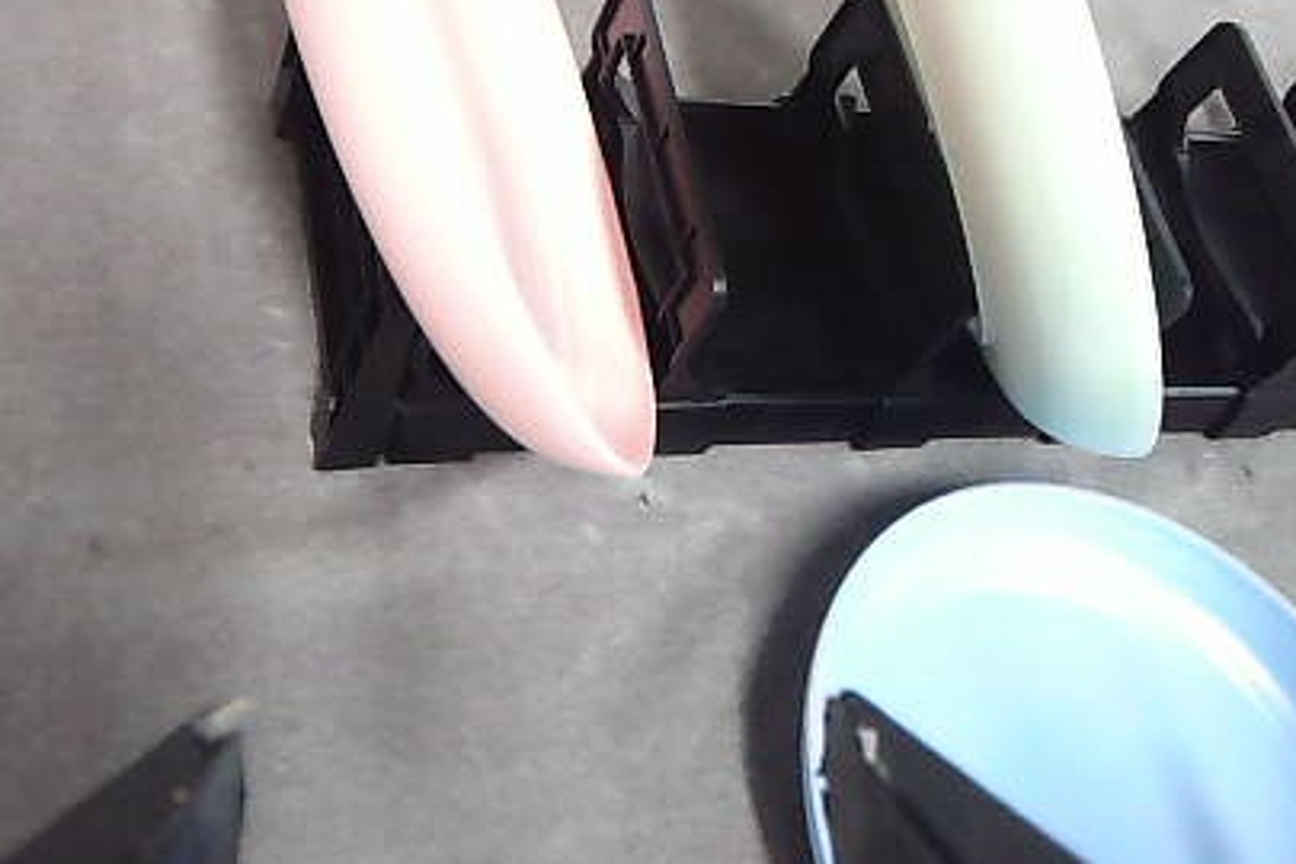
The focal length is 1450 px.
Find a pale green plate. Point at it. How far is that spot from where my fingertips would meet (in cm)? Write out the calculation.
Where the fingertips would meet: pixel (547, 744), depth: about 12.3 cm
Pale green plate: pixel (1009, 75), depth: about 29.9 cm
Forward = object depth - fingertip depth = 29.9 - 12.3 = 17.6 cm
Right of the fingertips: about 9.6 cm
Down from the fingertips: about -9.5 cm
Distance = sqrt(forward^2 + right^2 + down^2) = sqrt(17.6^2 + 9.6^2 + (-9.5)^2) = 22.2 cm
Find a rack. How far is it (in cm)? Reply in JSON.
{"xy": [769, 267], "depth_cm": 44.4}
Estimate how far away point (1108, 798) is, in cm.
39.7
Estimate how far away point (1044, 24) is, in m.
0.293
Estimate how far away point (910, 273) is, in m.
0.411
